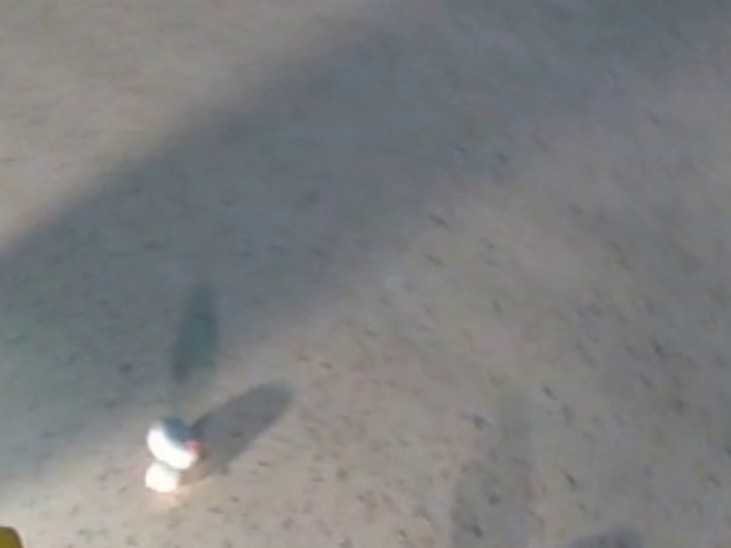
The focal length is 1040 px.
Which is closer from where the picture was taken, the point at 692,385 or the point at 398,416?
the point at 692,385

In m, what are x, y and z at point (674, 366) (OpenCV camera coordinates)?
(0.105, 0.031, 0.350)

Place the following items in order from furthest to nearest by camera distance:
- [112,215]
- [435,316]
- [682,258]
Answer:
1. [112,215]
2. [435,316]
3. [682,258]

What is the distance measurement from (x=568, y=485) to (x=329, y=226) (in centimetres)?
15.6

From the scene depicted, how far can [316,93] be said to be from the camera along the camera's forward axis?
489 mm

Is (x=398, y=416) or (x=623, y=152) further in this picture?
(x=623, y=152)

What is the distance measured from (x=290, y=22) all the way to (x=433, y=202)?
0.508ft

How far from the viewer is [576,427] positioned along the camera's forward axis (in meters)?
0.351

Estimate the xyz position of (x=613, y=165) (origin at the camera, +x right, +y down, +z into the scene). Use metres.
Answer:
(0.098, -0.043, 0.404)

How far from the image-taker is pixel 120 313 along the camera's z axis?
0.454m

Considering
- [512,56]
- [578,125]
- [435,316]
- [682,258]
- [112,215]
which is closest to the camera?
[682,258]

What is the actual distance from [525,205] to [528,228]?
0.47 inches

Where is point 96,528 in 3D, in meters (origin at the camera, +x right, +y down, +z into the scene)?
(-0.099, 0.094, 0.398)

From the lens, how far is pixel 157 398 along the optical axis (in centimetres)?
42.1

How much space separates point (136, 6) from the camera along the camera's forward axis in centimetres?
58.1

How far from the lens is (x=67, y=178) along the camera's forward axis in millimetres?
517

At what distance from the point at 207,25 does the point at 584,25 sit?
0.206 metres

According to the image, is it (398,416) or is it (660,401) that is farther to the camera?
(398,416)

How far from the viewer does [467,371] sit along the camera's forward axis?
378 millimetres

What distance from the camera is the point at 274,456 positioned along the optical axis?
0.388 m

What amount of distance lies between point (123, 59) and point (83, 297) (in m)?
0.154

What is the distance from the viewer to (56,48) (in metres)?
0.586

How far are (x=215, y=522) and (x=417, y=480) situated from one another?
2.99 inches
